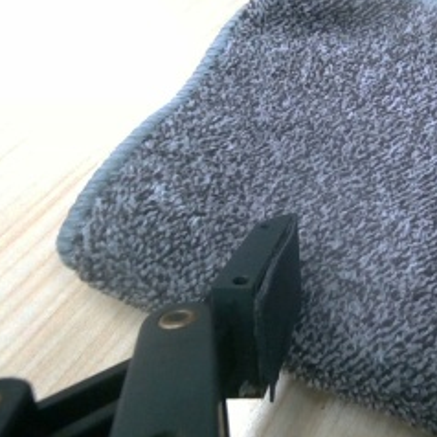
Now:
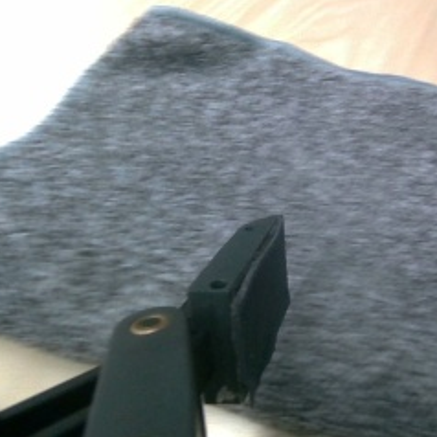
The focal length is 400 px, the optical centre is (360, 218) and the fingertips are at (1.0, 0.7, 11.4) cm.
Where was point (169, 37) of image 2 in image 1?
out of view
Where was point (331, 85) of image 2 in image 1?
out of view
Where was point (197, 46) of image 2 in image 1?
[348, 3]
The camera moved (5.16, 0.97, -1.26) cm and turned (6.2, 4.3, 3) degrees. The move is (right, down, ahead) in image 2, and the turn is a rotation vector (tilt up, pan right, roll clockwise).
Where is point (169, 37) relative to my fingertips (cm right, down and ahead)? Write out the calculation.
Match in image 1: out of view, so can't triangulate
Depth by eye: about 17.6 cm
Right of the camera: about -8.5 cm
Down from the camera: about -8.1 cm
From the fingertips = (right, down, depth) - fingertips = (-8.5, -8.1, 17.6) - (1.0, 0.7, 11.4) = (-9.5, -8.8, 6.2) cm
If I closed now, would that point be between the fingertips? no
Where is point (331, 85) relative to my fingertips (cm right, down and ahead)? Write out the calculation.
Match in image 1: out of view, so can't triangulate
Depth by eye: about 17.4 cm
Right of the camera = (x - centre x) * depth / focal length = (331 - 360) * 17.4 / 400 = -1.3 cm
Down from the camera = (y - centre y) * depth / focal length = (85 - 218) * 17.4 / 400 = -5.8 cm
From the fingertips = (right, down, depth) - fingertips = (-1.3, -5.8, 17.4) - (1.0, 0.7, 11.4) = (-2.3, -6.5, 6.0) cm
If I closed now, would that point be between the fingertips? no
